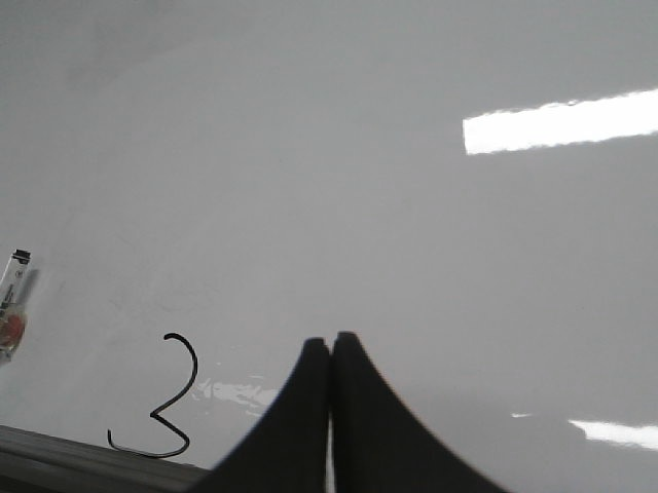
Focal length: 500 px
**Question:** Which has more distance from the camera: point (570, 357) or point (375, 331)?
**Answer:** point (375, 331)

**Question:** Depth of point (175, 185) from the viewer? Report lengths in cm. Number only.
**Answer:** 46.4

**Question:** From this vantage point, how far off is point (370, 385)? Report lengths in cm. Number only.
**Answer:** 9.0

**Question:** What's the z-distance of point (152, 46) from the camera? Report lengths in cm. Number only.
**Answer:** 53.9

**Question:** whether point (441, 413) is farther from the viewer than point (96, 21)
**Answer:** No.

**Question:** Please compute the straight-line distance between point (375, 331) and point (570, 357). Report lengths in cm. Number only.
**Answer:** 12.2

